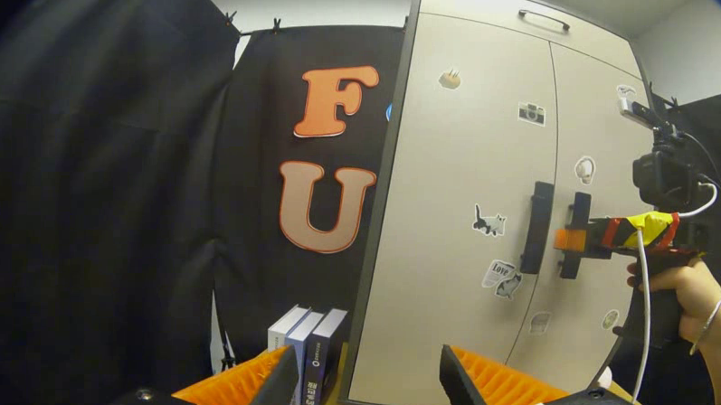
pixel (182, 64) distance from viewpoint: 73.8 centimeters.
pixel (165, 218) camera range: 78.8 centimeters.
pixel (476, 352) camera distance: 38.9 centimeters.
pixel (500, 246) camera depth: 38.9 centimeters.
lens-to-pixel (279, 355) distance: 13.2 centimeters.
